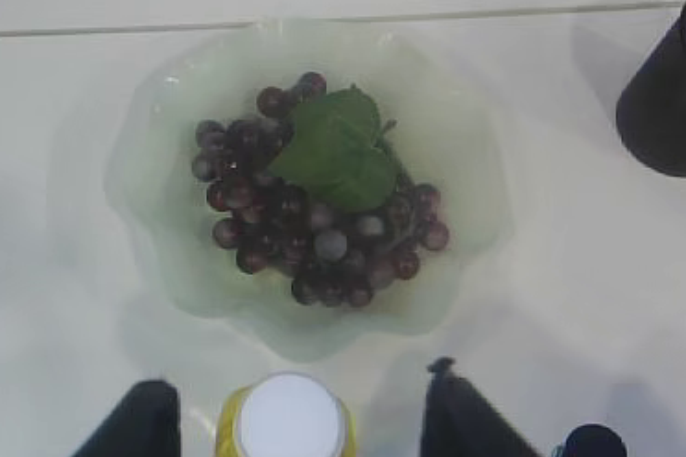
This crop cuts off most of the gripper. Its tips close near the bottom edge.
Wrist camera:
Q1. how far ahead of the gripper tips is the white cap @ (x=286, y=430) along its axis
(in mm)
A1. 174 mm

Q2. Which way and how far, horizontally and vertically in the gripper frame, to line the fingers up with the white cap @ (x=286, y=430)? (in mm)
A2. left 2 mm and down 119 mm

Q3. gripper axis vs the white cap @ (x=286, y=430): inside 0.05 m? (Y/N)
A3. N

